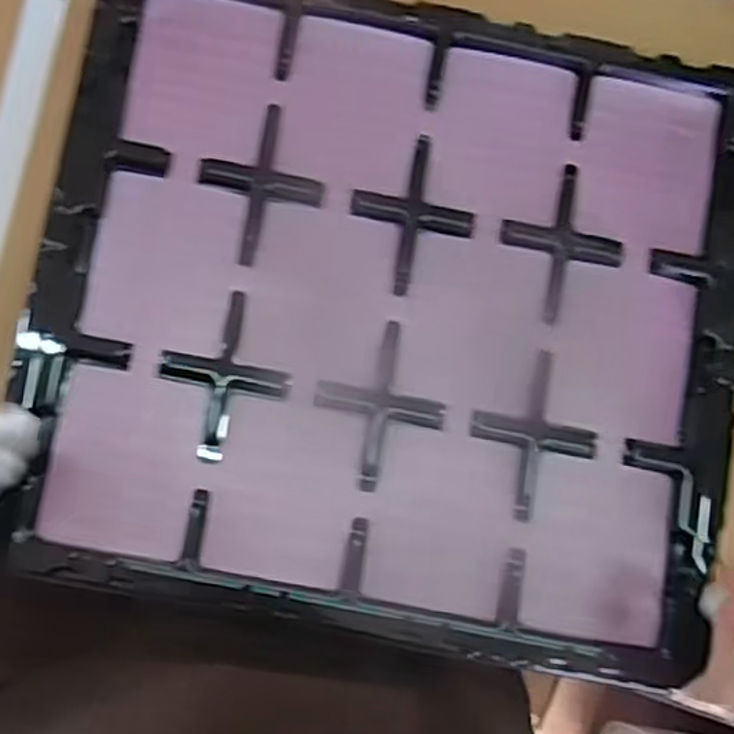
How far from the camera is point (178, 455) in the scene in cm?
42.6

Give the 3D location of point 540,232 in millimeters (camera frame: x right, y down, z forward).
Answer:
(92, -70, 477)

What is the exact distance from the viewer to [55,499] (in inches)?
16.14

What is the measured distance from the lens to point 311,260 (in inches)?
17.95

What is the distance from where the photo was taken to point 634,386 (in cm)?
47.0

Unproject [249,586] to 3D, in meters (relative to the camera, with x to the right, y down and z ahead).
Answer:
(-0.058, 0.109, 0.409)

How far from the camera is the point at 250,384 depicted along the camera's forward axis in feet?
1.417

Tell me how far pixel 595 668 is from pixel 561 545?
0.208ft

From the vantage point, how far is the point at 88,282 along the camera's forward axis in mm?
436

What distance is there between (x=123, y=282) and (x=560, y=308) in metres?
0.232

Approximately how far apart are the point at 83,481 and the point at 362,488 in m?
0.143

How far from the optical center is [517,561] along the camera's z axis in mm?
437

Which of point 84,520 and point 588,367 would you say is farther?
point 588,367

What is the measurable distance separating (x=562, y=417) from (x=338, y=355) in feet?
0.400

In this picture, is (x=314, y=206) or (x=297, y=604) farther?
(x=314, y=206)

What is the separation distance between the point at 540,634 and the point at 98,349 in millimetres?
268

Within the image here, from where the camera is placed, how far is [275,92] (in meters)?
0.471

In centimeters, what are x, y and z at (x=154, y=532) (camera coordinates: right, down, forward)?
(-10.7, 8.4, 41.5)

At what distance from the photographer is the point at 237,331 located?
1.456 feet

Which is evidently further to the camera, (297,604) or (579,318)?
(579,318)

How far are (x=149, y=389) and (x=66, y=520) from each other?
0.257ft
